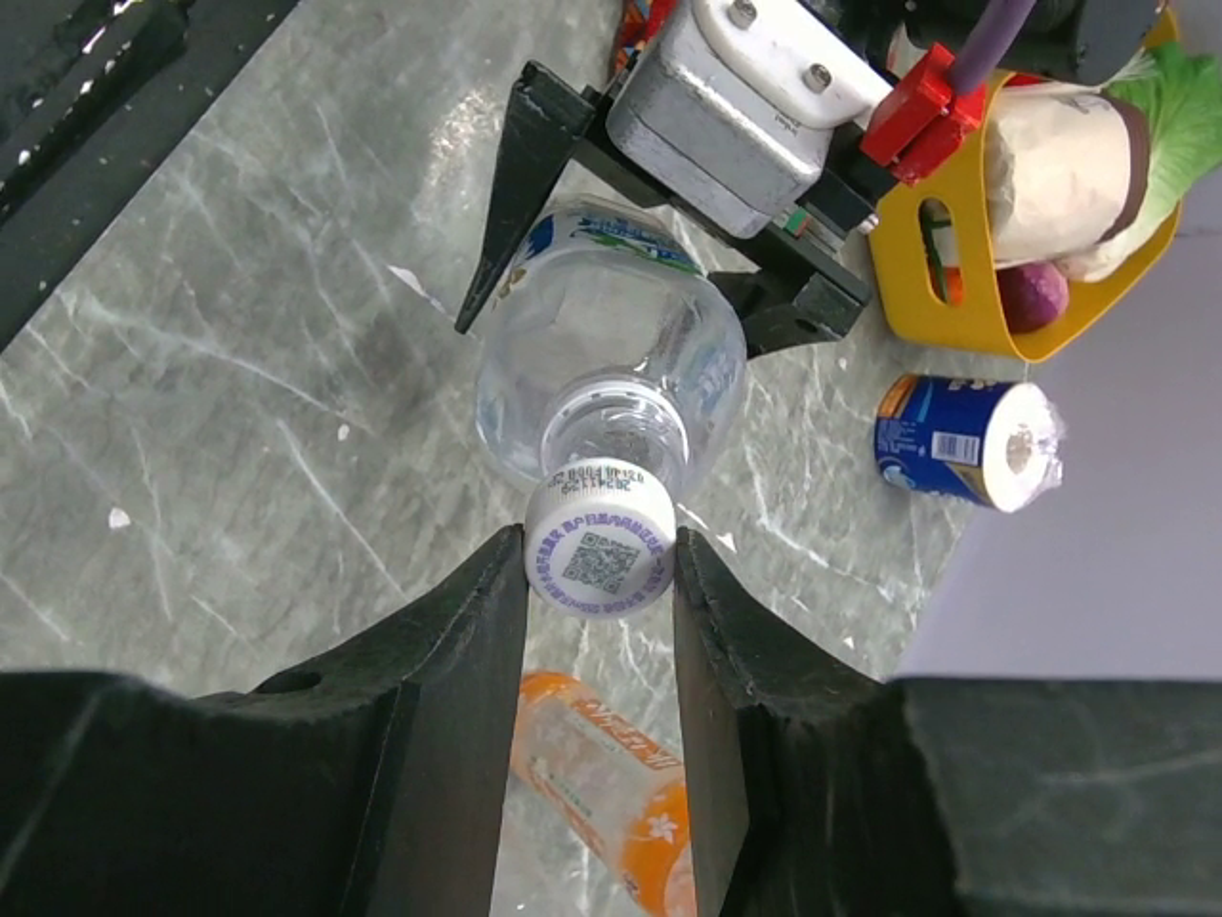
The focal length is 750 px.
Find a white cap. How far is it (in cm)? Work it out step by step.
Position in the image: (600, 516)
Opposite edges: (600, 459), (600, 618)
Size in pixels = 618 − 459 = 159 px
True size ≈ 3.2 cm
Depth = focal length × true size ÷ size in pixels = 750 × 3.2 ÷ 159 = 15.1 cm
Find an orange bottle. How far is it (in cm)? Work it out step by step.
Position in the image: (617, 784)
Opposite edges: (575, 829), (661, 747)
Size in pixels = √((661 − 575)² + (829 − 747)²) = 119 px
True size ≈ 5.9 cm
Depth = focal length × true size ÷ size in pixels = 750 × 5.9 ÷ 119 = 37.2 cm
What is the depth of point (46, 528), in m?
0.324
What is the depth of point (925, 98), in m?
0.140
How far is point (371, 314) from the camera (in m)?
0.391
